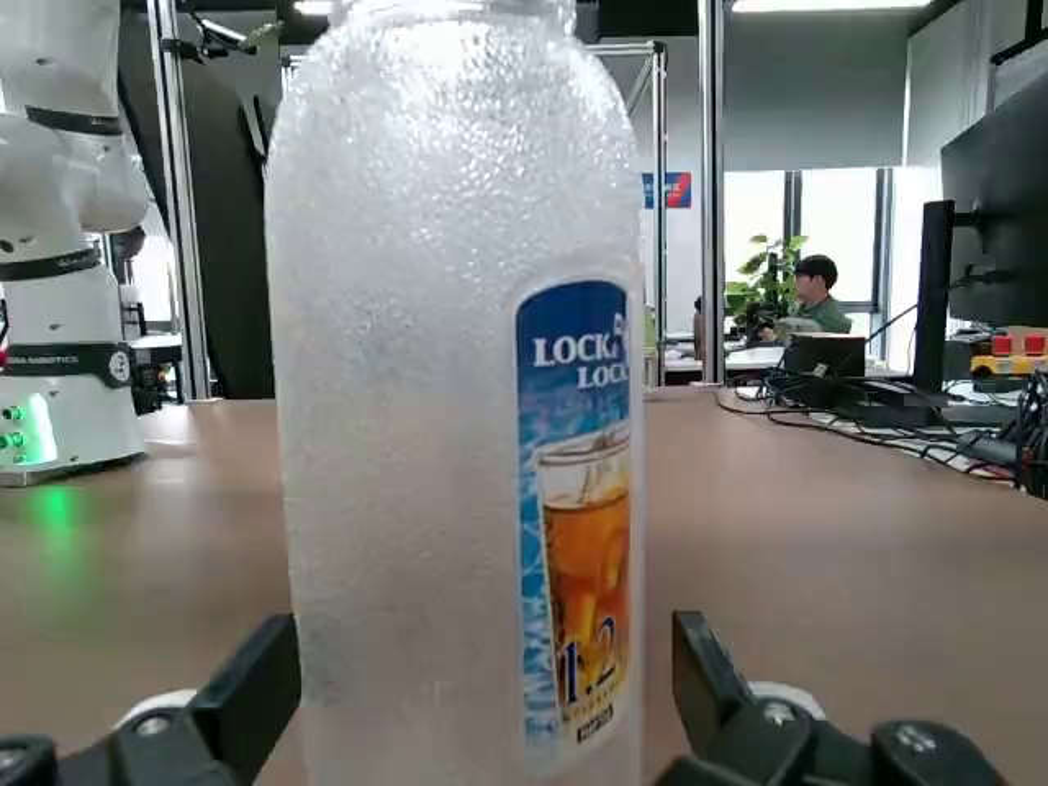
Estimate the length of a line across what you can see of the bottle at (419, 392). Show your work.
Physical size ≈ 8.0 cm
Edge pixels: (277, 394), (642, 391)
Size in pixels = √((642 - 277)² + (394 - 391)²) = 365 px
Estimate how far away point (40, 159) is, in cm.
64.7
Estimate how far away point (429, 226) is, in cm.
11.7
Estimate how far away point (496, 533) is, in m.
0.12
